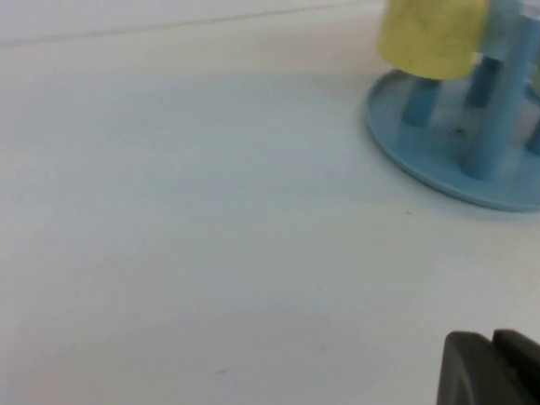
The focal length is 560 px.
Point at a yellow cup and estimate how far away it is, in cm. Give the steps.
Pixel: (429, 37)
Edges: (379, 40), (480, 40)
Span in pixels = 480 − 379 = 101 px
True span ≈ 7.2 cm
Distance = focal length × true span / span in pixels = 560 × 7.2 / 101 = 39.9 cm
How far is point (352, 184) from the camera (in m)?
0.426
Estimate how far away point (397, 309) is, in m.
0.348
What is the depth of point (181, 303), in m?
0.337
